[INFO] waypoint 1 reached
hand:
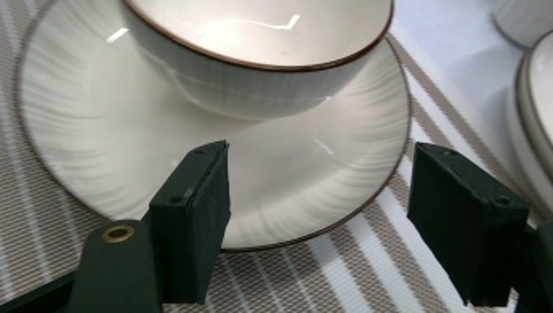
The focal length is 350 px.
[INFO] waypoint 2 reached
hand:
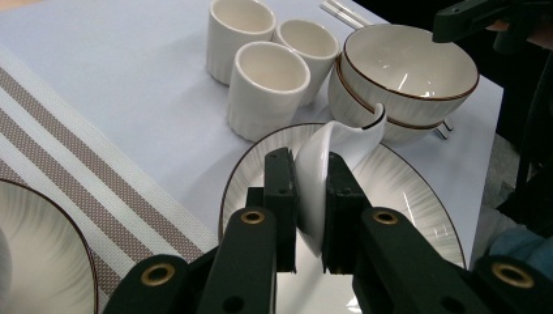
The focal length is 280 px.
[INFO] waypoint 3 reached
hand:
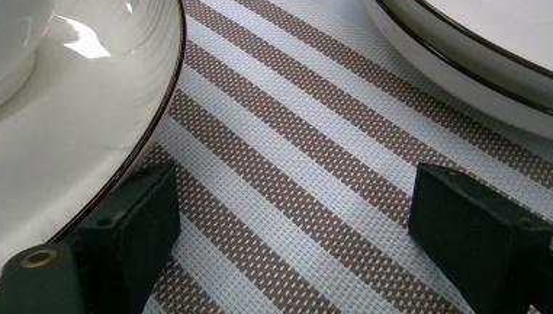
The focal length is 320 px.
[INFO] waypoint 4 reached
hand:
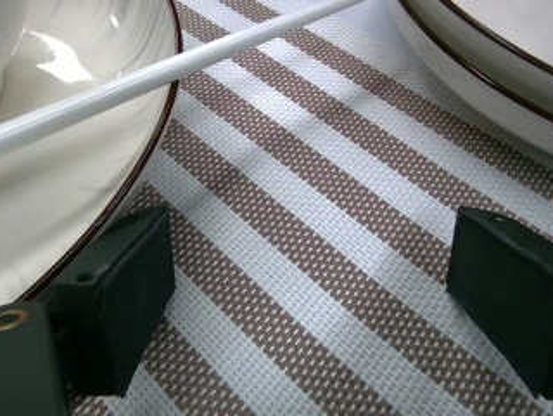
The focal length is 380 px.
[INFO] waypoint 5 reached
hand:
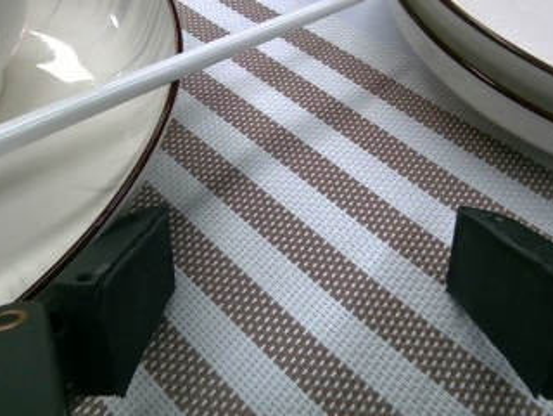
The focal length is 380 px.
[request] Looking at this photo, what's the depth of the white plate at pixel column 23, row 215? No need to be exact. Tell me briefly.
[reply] Roughly 10 centimeters from the viewpoint.
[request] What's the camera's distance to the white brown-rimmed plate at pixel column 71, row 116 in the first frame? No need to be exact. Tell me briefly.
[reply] Roughly 16 centimeters.
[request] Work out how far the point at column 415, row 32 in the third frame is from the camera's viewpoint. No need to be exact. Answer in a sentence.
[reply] I'd say 10 centimeters.
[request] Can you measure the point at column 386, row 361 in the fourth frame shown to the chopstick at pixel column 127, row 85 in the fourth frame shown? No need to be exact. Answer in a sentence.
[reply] I'd say 9 centimeters.
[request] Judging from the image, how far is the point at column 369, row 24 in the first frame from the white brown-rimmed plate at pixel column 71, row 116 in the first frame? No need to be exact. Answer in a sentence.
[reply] My estimate is 14 centimeters.
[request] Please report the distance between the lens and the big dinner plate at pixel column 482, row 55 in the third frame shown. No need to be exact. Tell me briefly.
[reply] Somewhere near 9 centimeters.
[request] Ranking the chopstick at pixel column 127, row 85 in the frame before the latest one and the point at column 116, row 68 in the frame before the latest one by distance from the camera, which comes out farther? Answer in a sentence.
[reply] The point at column 116, row 68 in the frame before the latest one sits farther back.
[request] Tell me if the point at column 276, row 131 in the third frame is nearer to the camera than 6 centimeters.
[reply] No
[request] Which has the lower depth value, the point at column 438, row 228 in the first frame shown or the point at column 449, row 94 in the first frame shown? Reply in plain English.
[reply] Looks like the point at column 438, row 228 in the first frame shown.
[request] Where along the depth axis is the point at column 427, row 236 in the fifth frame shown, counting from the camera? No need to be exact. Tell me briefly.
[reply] Close to 11 centimeters.
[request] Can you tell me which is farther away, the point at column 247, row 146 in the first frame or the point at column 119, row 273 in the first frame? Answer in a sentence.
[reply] My answer is the point at column 247, row 146 in the first frame.
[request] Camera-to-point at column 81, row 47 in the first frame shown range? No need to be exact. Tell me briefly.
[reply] Roughly 17 centimeters.
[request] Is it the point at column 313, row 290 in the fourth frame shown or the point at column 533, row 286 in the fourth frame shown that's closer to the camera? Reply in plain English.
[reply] Should be the point at column 533, row 286 in the fourth frame shown.
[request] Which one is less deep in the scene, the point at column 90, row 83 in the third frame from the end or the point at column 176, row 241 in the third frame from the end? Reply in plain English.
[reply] Going with the point at column 176, row 241 in the third frame from the end.
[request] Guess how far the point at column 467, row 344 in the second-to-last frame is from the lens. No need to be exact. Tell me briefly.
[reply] Maybe 9 centimeters.
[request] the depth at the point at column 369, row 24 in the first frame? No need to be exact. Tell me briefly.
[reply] Approximately 15 centimeters.
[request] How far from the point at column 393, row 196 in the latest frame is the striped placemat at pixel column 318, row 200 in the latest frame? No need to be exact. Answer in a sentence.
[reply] I get 2 centimeters.
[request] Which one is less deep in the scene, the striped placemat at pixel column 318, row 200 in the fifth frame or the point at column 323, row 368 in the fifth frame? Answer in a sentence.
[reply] The point at column 323, row 368 in the fifth frame sits closer.
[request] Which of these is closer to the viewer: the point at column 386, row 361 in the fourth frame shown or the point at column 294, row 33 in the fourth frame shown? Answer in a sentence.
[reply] The point at column 386, row 361 in the fourth frame shown is in front.
